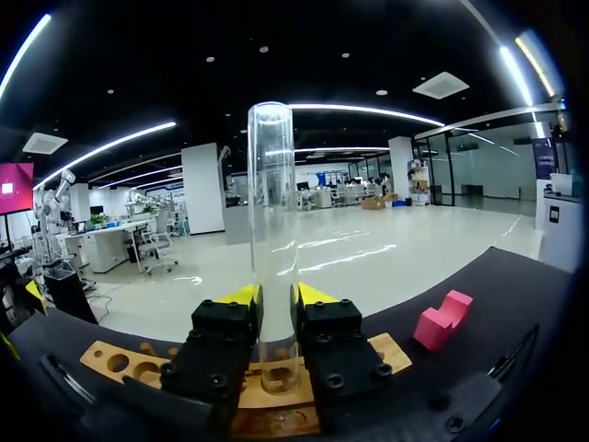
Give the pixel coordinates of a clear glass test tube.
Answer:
(273, 239)

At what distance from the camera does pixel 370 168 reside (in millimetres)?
5476

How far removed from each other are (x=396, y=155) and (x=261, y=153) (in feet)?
21.137

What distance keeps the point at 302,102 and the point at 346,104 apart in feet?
3.001

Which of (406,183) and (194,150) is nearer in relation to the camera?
(194,150)

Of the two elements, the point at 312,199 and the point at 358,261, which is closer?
the point at 358,261

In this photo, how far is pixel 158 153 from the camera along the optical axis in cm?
432.6

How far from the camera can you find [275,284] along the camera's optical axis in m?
0.085

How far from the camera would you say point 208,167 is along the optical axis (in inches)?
182.30

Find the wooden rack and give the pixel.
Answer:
(121, 360)

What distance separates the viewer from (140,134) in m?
3.073

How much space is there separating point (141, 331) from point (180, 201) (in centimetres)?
435.6

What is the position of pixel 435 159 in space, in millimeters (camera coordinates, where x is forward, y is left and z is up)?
(4301, -4556, 1635)

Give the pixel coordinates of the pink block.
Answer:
(442, 319)

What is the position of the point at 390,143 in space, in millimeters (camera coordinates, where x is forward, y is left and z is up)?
(5130, -3377, 2238)

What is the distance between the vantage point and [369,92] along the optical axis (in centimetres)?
280.1

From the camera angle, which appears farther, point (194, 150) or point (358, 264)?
point (194, 150)

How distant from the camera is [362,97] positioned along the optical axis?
9.833 feet

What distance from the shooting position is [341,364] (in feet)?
0.161

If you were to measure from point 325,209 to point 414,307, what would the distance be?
5311 millimetres
